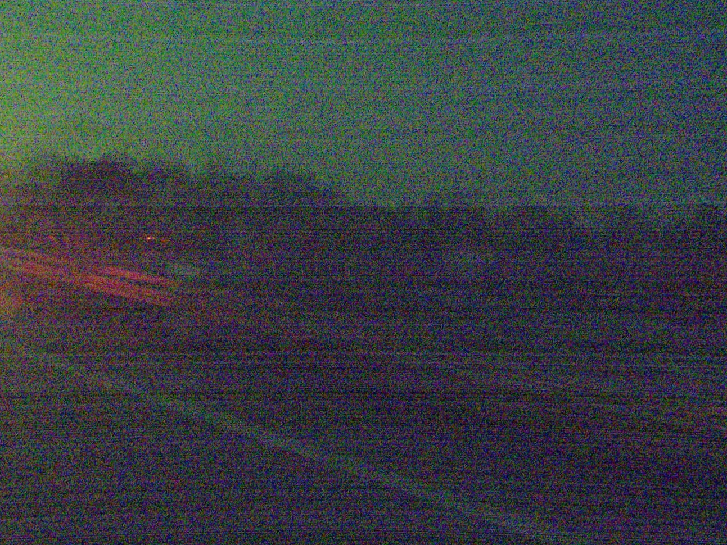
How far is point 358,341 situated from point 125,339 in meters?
3.77

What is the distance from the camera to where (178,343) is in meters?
9.66

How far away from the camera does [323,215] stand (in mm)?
13894

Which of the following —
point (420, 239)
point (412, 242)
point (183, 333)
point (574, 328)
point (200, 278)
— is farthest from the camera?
point (574, 328)

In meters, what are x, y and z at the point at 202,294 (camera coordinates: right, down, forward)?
(-3.09, 0.40, 10.44)

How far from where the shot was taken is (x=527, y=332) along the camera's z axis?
154ft

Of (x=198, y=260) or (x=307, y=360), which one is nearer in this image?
(x=307, y=360)

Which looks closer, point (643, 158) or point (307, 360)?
point (643, 158)

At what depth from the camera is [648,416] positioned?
646cm

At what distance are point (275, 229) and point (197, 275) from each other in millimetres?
3944

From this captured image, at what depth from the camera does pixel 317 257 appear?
1410 cm

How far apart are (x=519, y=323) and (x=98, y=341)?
50029 millimetres

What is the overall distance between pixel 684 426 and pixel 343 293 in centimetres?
881

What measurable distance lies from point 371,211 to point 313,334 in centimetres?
605

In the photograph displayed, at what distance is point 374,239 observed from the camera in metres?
14.4

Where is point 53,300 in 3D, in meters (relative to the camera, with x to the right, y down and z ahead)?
(-6.95, 0.59, 12.01)

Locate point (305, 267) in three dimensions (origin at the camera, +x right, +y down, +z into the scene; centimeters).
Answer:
(-149, -12, 1414)

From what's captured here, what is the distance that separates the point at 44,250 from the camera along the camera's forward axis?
1561 centimetres

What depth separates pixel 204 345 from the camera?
373 inches

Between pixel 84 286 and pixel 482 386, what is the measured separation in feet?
30.3

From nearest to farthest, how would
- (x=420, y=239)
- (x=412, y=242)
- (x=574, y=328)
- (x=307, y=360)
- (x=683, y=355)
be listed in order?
(x=307, y=360) → (x=420, y=239) → (x=412, y=242) → (x=683, y=355) → (x=574, y=328)

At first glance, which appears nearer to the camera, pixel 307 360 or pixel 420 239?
pixel 307 360

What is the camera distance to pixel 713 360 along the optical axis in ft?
150
